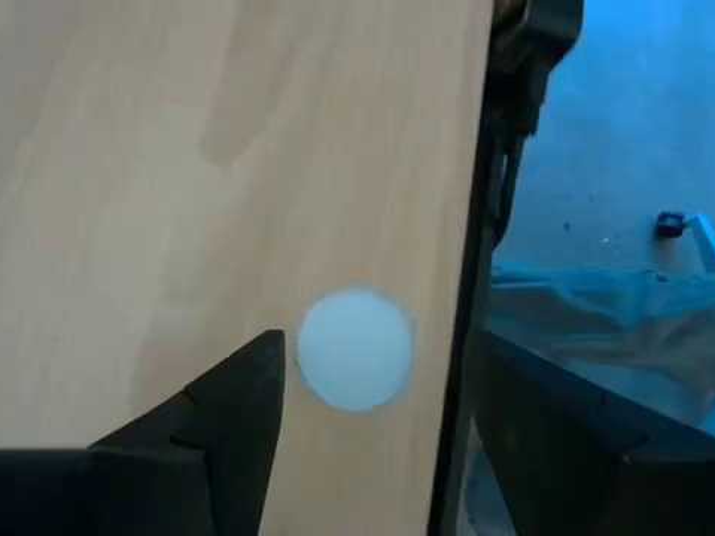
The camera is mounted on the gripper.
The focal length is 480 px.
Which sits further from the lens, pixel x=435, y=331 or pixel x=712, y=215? Pixel x=712, y=215 is more distant.
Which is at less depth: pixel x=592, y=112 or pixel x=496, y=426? Pretty sure it's pixel x=496, y=426.
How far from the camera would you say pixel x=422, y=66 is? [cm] Somewhere near 20.3 centimeters.
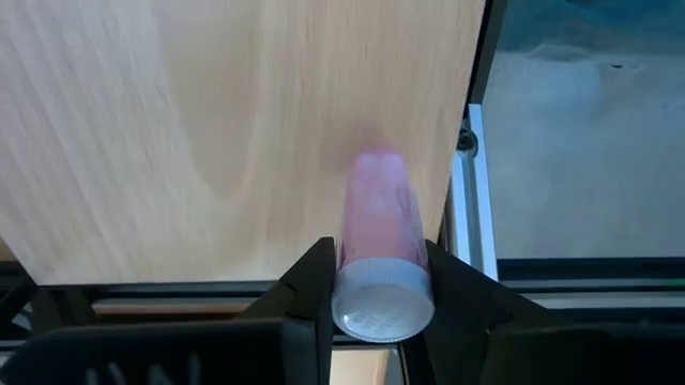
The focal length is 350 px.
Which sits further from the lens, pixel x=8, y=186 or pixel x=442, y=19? Pixel x=8, y=186 is more distant.
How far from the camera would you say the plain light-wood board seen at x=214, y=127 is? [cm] Somewhere near 12.8 centimeters.
